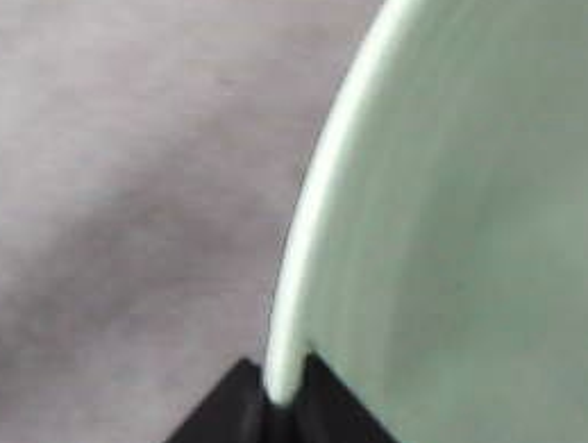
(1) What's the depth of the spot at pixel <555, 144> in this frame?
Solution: The camera is 0.142 meters from the spot at pixel <555, 144>.
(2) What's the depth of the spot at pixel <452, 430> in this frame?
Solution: The camera is 0.148 meters from the spot at pixel <452, 430>.
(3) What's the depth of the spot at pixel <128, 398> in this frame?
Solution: The camera is 0.491 meters from the spot at pixel <128, 398>.
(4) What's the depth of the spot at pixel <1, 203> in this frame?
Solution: The camera is 0.558 meters from the spot at pixel <1, 203>.
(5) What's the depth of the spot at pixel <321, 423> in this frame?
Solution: The camera is 0.103 meters from the spot at pixel <321, 423>.
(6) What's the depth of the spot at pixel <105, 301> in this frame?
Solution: The camera is 0.514 meters from the spot at pixel <105, 301>.
